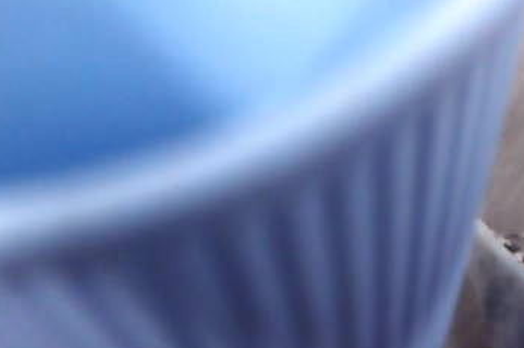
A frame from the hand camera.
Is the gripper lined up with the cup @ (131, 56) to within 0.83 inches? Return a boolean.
false
